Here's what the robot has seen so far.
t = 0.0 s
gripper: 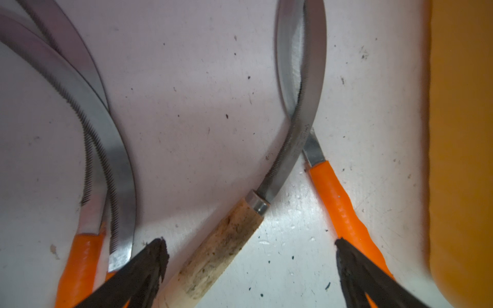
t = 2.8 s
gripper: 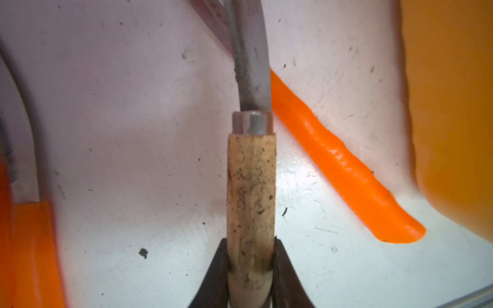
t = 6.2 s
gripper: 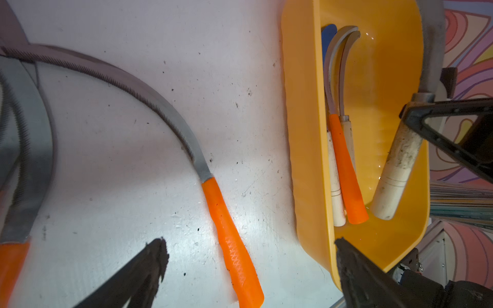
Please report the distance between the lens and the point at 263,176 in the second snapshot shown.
Maybe 70 mm.
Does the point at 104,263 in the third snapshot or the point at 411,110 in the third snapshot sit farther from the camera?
The point at 411,110 in the third snapshot is farther.
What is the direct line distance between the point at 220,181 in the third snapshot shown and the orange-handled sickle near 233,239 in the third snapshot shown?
Estimated: 58 mm.
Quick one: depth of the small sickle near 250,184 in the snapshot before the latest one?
Approximately 70 mm.
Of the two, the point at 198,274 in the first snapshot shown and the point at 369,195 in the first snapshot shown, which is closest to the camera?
Pretty sure it's the point at 198,274 in the first snapshot shown.
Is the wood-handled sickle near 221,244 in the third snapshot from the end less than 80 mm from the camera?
no
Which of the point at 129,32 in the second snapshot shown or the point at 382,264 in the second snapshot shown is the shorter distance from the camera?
The point at 129,32 in the second snapshot shown, it seems.
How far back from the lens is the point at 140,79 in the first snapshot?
The depth is 107 mm.
